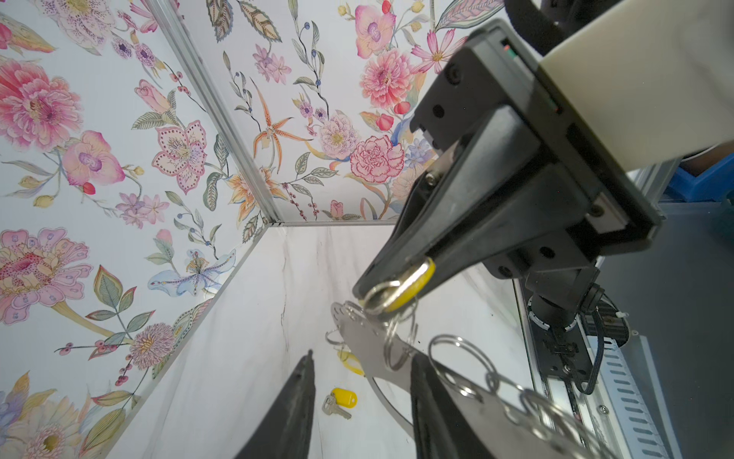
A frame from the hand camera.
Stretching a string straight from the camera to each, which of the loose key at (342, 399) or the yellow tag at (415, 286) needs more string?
the loose key
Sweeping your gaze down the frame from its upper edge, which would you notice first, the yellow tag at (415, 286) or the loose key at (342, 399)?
the yellow tag
